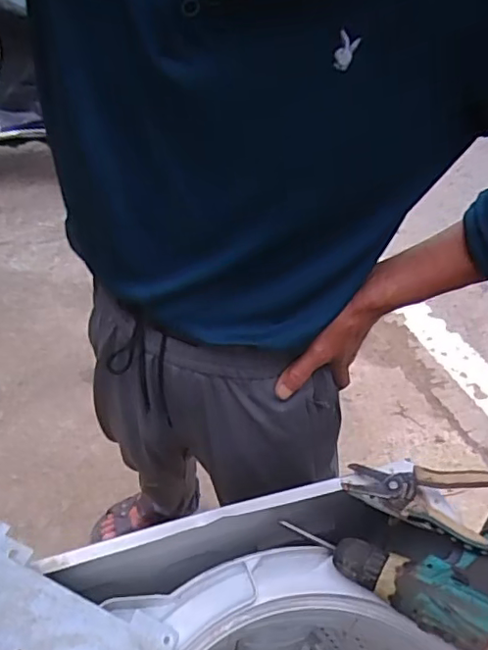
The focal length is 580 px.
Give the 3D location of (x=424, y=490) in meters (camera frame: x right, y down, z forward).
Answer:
(0.189, 0.175, 0.573)

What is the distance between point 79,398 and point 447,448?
3.604 ft

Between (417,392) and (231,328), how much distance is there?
1.411 metres

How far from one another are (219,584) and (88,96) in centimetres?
42.8

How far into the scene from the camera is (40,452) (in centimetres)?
157.0

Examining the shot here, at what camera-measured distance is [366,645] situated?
0.802 meters

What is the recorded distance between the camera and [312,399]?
1.926 ft

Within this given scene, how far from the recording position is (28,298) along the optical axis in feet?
6.921

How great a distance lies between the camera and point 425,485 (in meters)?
0.568

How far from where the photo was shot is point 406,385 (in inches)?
72.59

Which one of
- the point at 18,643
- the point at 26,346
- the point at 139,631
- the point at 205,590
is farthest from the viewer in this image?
the point at 26,346

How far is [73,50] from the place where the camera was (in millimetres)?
465

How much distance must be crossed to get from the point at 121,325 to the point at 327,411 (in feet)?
0.766

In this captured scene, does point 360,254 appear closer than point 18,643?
No

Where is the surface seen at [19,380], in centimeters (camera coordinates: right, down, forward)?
(-66.6, 18.4, 178.1)

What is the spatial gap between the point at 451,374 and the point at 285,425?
56.73 inches

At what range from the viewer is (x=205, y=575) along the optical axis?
0.530 m

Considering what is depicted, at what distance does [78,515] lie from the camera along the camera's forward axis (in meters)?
1.431

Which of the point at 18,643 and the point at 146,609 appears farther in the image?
the point at 146,609

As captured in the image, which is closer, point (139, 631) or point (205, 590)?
point (139, 631)

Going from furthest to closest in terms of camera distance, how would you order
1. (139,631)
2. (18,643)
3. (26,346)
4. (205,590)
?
1. (26,346)
2. (205,590)
3. (139,631)
4. (18,643)

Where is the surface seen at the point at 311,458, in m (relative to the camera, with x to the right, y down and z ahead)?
(0.077, 0.155, 0.639)
